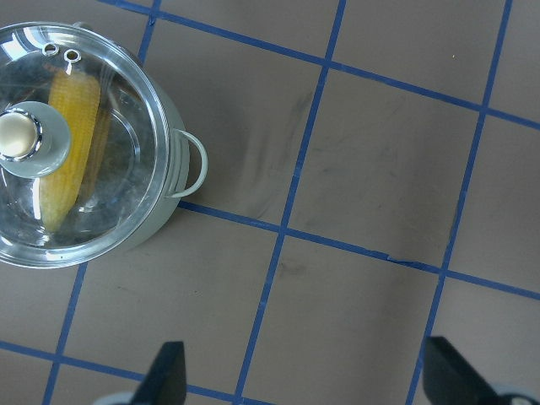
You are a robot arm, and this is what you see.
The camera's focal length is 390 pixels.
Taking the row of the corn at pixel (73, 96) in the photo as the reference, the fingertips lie below it.
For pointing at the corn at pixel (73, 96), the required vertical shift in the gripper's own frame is up.
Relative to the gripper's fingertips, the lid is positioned 21.8 cm left, 11.2 cm up and 28.2 cm forward.
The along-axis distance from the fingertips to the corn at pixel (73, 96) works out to 27.7 cm.
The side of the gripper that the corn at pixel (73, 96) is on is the left.
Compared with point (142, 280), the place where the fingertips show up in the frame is lower.
